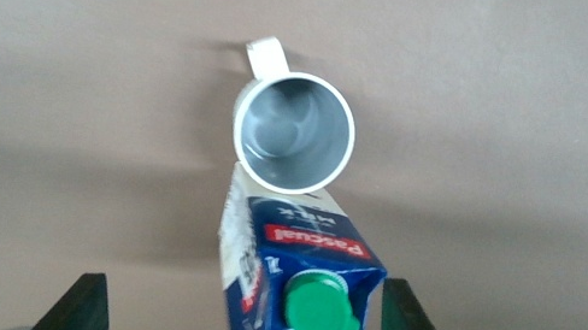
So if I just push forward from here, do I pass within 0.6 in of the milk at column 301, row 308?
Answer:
no
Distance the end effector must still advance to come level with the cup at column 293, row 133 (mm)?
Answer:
~252 mm
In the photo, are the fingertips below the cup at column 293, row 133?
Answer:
yes
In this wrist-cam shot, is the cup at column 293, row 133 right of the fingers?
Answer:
yes
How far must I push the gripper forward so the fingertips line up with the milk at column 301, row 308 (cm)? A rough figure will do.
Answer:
~5 cm
